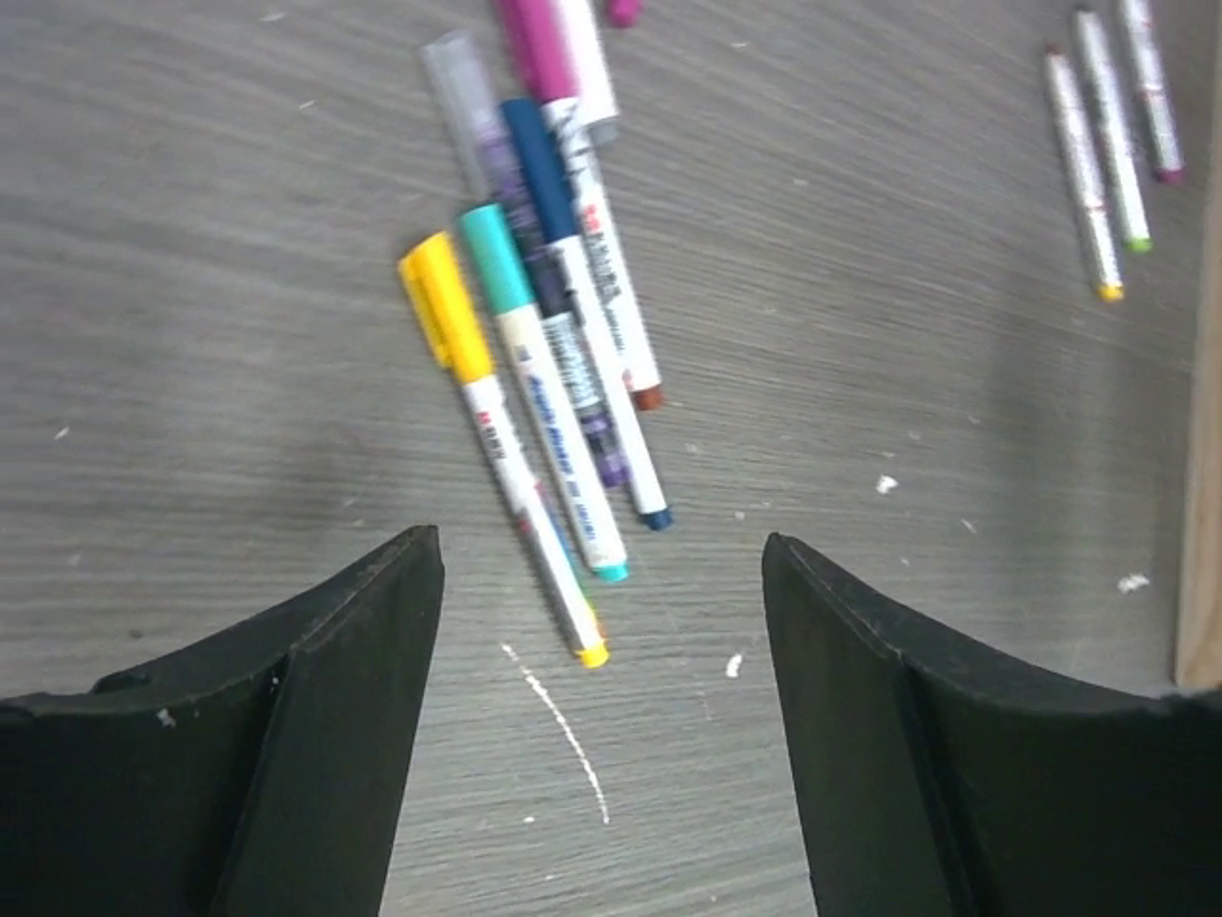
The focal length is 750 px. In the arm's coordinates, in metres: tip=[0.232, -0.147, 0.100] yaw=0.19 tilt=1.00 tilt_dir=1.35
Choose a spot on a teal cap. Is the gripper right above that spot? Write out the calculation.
Teal cap: at (485, 228)
Going straight down, the gripper lands at: (446, 515)
Offset right in the picture ≈ 0.006 m
Offset up in the picture ≈ 0.083 m
Picture right, in the arm's axes = (cos(yaw), sin(yaw)) = (cos(0.19), sin(0.19)) = (0.982, 0.189)
Picture up, in the arm's axes = (-sin(yaw), cos(yaw)) = (-0.189, 0.982)
Move = offset right × picture right + offset up × picture up = 0.006 × (0.982, 0.189) + 0.083 × (-0.189, 0.982) = (-0.010, 0.083) m
Target = tip + move = (0.232, -0.147) + (-0.010, 0.083) = (0.222, -0.064) m
Length of the move = √((-0.010)² + 0.083²) = 0.084 m
Lined up (within 0.02 m)? 0.084 ≥ 0.02, so no
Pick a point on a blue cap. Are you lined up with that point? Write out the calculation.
Blue cap: at (524, 119)
Going straight down, the gripper lands at: (446, 515)
Offset right in the picture ≈ 0.016 m
Offset up in the picture ≈ 0.116 m
Picture right, in the arm's axes = (cos(yaw), sin(yaw)) = (cos(0.19), sin(0.19)) = (0.982, 0.189)
Picture up, in the arm's axes = (-sin(yaw), cos(yaw)) = (-0.189, 0.982)
Move = offset right × picture right + offset up × picture up = 0.016 × (0.982, 0.189) + 0.116 × (-0.189, 0.982) = (-0.006, 0.117) m
Target = tip + move = (0.232, -0.147) + (-0.006, 0.117) = (0.226, -0.030) m
Length of the move = √((-0.006)² + 0.117²) = 0.117 m
Lined up (within 0.02 m)? 0.117 ≥ 0.02, so no
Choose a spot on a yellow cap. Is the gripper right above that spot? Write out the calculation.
Yellow cap: at (430, 276)
Going straight down, the gripper lands at: (446, 515)
Offset right in the picture ≈ -0.010 m
Offset up in the picture ≈ 0.067 m
Picture right, in the arm's axes = (cos(yaw), sin(yaw)) = (cos(0.19), sin(0.19)) = (0.982, 0.189)
Picture up, in the arm's axes = (-sin(yaw), cos(yaw)) = (-0.189, 0.982)
Move = offset right × picture right + offset up × picture up = -0.010 × (0.982, 0.189) + 0.067 × (-0.189, 0.982) = (-0.022, 0.064) m
Target = tip + move = (0.232, -0.147) + (-0.022, 0.064) = (0.210, -0.083) m
Length of the move = √((-0.022)² + 0.064²) = 0.068 m
Lined up (within 0.02 m)? 0.068 ≥ 0.02, so no
